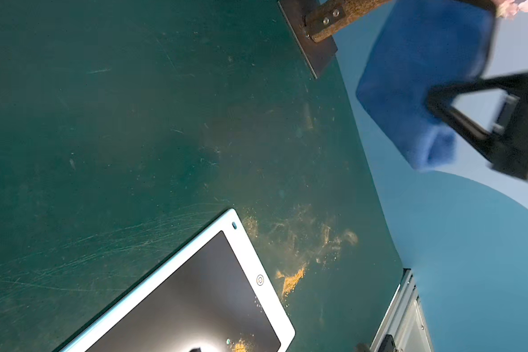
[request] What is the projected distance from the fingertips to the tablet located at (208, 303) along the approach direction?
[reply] Estimated 16.2 centimeters.
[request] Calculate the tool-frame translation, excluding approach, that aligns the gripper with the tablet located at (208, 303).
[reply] The gripper should go 7.4 centimeters to the left and 16.7 centimeters down.
